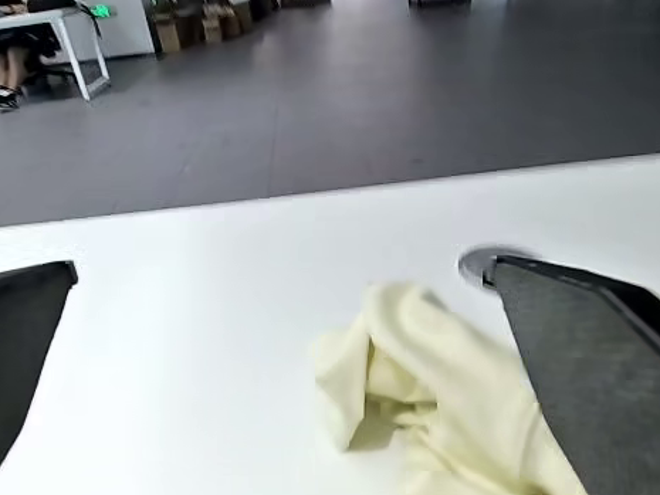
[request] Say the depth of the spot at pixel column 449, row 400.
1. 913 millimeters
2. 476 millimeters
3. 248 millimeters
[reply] 3. 248 millimeters
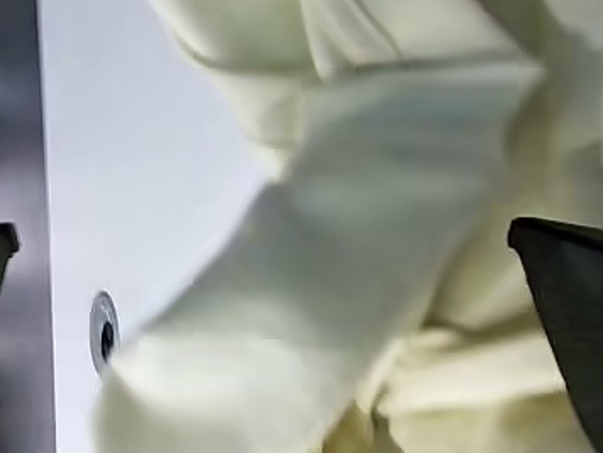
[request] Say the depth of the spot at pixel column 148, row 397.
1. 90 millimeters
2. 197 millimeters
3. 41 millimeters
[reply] 1. 90 millimeters
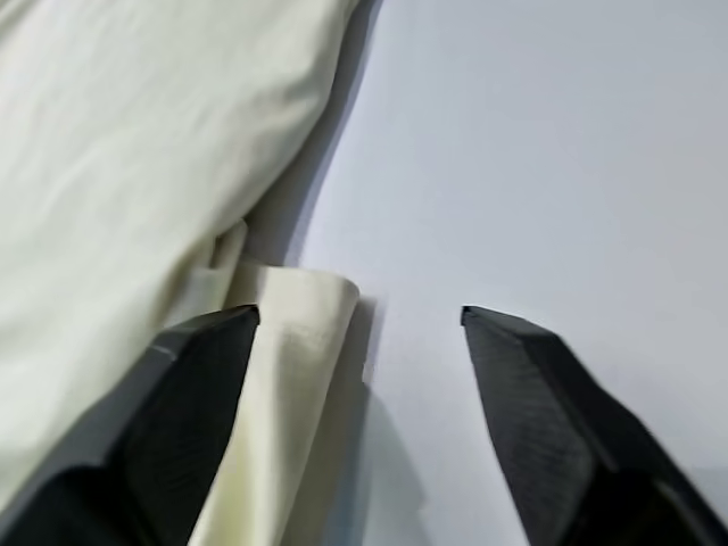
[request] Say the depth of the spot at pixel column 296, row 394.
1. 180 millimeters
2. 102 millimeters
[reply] 2. 102 millimeters
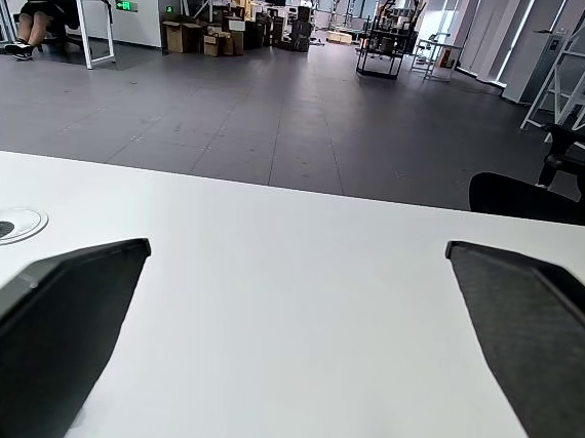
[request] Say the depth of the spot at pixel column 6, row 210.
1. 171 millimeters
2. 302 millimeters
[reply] 2. 302 millimeters
